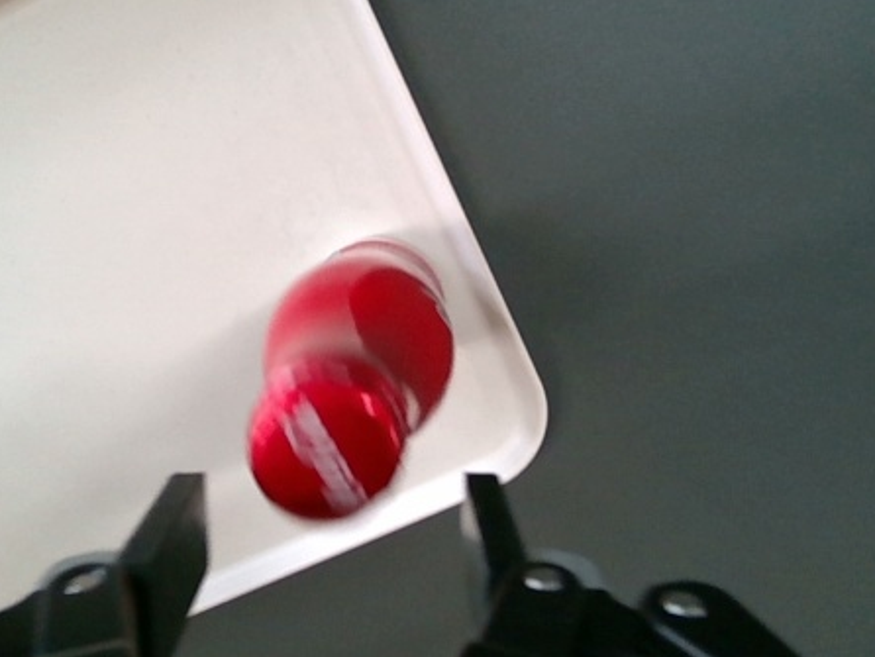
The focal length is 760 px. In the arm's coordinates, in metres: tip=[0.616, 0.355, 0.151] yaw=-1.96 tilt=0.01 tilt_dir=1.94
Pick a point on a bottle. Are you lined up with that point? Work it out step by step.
Bottle: at (360, 342)
Going straight down, the gripper lands at: (324, 509)
Error right in the image ≈ 0.007 m
Error up in the image ≈ 0.029 m
Image right, in the arm's axes = (cos(yaw), sin(yaw)) = (cos(-1.96), sin(-1.96)) = (-0.379, -0.925)
Image up, in the arm's axes = (-sin(yaw), cos(yaw)) = (0.925, -0.379)
Move = error right × image right + error up × image up = 0.007 × (-0.379, -0.925) + 0.029 × (0.925, -0.379) = (0.024, -0.017) m
New position = tip + move = (0.616, 0.355) + (0.024, -0.017) = (0.640, 0.338) m
Distance to move = √(0.024² + (-0.017)²) = 0.029 m
Lined up (within 0.02 m)? 0.029 ≥ 0.02, so no
